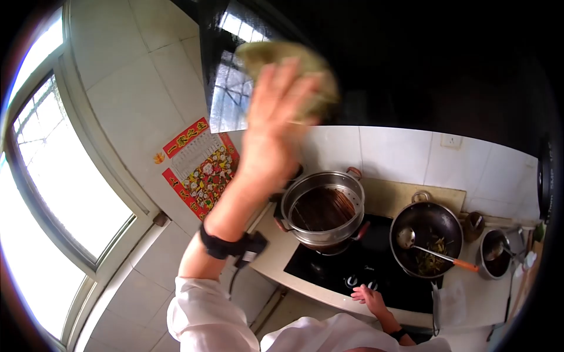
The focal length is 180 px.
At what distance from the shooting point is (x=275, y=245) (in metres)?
0.859

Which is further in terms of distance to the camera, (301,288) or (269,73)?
(301,288)

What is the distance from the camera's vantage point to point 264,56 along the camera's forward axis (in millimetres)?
182

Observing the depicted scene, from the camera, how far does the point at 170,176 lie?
2.099 feet

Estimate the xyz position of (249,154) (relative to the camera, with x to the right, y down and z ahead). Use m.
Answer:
(-0.032, -0.028, 0.212)

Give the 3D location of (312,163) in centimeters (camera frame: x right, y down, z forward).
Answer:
(18.2, -7.4, 89.4)

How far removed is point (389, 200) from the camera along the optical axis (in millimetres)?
725

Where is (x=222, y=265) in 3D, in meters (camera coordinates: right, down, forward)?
(-0.090, 0.146, 0.266)

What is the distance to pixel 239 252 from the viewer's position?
0.820 feet

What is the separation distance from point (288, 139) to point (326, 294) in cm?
72.4

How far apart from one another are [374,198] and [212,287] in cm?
80.4

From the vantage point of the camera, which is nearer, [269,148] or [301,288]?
[269,148]

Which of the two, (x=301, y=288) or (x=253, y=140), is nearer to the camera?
(x=253, y=140)

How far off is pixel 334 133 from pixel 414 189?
443 mm

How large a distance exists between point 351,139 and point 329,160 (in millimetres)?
170

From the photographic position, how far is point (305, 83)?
0.561ft

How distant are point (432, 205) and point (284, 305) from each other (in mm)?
1264

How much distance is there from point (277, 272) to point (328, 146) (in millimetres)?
626

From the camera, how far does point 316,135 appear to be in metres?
0.804

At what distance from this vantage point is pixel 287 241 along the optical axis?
845 mm

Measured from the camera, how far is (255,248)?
255 mm
